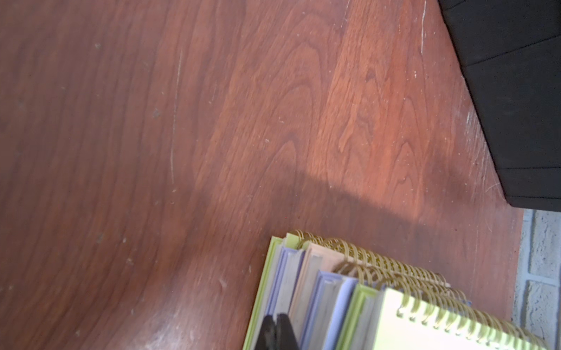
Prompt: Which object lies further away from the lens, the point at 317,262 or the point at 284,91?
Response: point at 284,91

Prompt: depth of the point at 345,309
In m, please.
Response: 0.100

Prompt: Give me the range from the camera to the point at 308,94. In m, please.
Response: 0.158

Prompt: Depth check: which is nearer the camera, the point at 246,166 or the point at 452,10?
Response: point at 246,166

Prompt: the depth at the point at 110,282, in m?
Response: 0.095

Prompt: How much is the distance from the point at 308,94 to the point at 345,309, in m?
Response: 0.119

